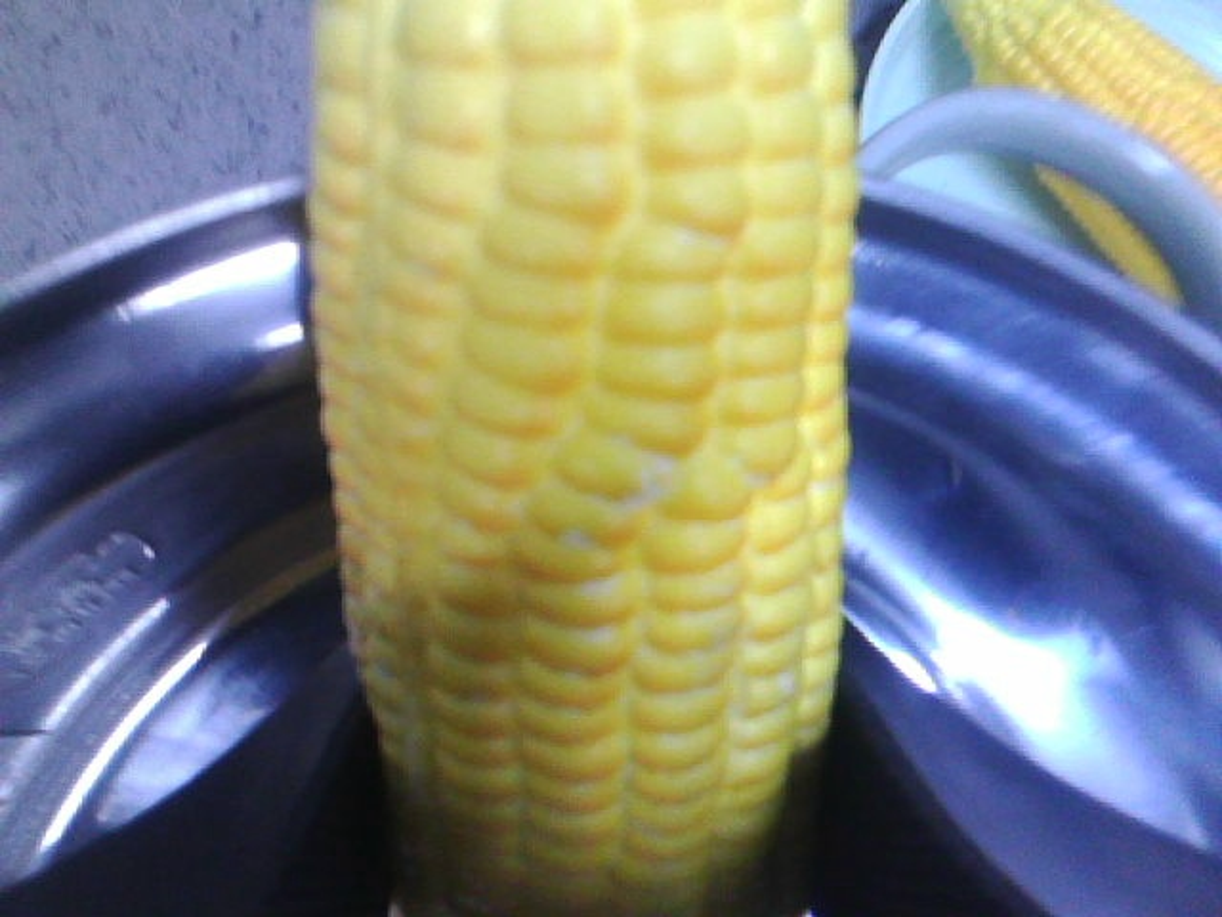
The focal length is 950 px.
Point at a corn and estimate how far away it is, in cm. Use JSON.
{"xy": [583, 205], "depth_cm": 6.8}
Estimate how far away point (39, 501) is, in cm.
11.8
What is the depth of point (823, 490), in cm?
8.5
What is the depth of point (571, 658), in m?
0.080
